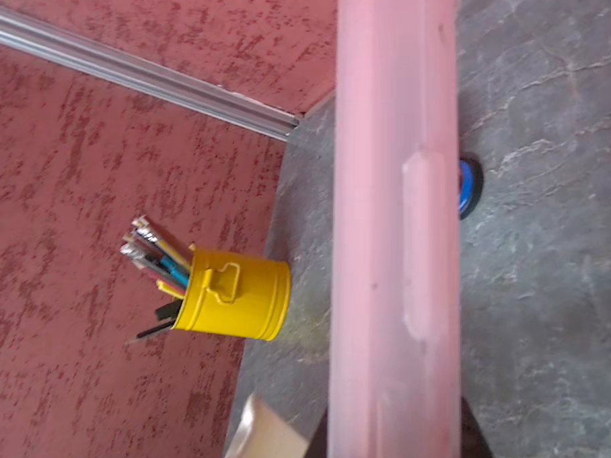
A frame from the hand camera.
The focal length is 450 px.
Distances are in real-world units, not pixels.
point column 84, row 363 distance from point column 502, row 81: 0.622m
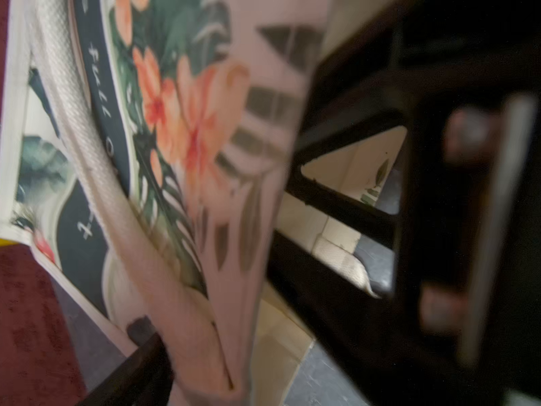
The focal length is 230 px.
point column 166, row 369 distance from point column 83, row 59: 0.129m
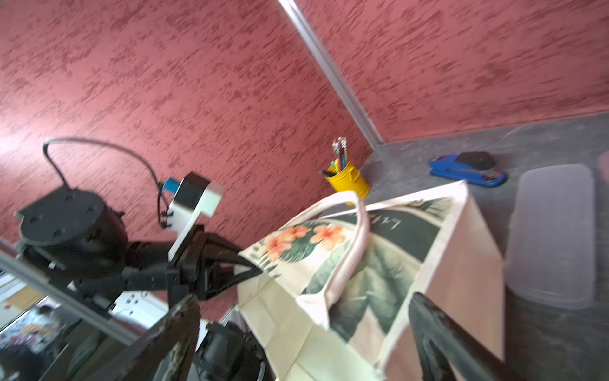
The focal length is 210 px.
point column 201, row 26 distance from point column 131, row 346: 0.812m
